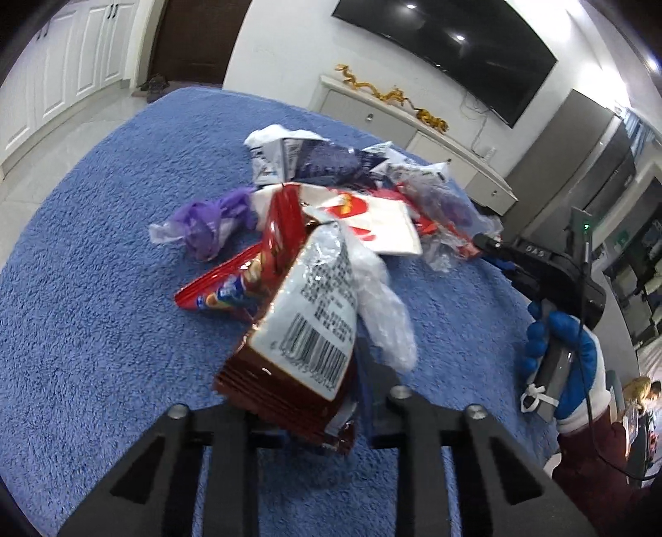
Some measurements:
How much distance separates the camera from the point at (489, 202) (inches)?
68.4
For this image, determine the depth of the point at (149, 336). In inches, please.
4.6
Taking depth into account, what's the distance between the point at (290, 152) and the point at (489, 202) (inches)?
84.5
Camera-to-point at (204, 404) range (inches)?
4.3
